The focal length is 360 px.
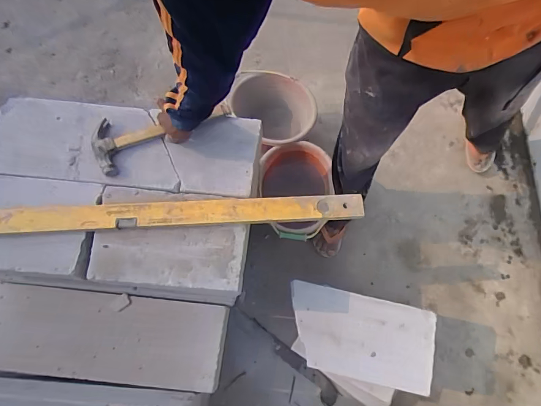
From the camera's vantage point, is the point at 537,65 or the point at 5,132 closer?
the point at 537,65

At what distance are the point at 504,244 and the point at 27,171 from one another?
1434 millimetres

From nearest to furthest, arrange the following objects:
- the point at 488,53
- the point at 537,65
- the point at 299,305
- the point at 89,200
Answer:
the point at 488,53 < the point at 537,65 < the point at 89,200 < the point at 299,305

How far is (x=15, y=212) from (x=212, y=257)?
1.431ft

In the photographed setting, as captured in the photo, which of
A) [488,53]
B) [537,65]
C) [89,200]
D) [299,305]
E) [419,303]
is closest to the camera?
[488,53]

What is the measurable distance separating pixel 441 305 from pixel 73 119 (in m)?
1.188

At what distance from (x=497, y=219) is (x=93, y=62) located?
1.740 metres

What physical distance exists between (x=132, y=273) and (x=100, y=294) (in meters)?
0.281

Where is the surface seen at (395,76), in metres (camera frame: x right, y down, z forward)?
(0.219, -0.220, 0.611)

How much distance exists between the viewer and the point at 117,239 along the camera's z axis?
2.519ft

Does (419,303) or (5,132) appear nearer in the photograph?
(5,132)

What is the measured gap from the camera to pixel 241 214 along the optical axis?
29.98 inches

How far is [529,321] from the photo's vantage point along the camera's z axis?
3.674ft

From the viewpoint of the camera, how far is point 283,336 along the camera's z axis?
3.751 feet

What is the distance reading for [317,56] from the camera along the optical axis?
150.0cm

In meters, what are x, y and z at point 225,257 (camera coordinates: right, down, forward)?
(-0.091, 0.112, 0.748)

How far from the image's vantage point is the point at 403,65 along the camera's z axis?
1.949 feet

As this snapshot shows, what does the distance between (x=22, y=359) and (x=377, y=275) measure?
1.007 metres

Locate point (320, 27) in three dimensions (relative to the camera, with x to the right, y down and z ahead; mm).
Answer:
(212, -741, 1497)

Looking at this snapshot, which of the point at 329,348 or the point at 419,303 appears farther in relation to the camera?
the point at 419,303

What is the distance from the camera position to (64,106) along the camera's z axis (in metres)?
0.883

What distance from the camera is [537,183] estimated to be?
1.257m

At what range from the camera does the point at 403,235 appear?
1.241 metres
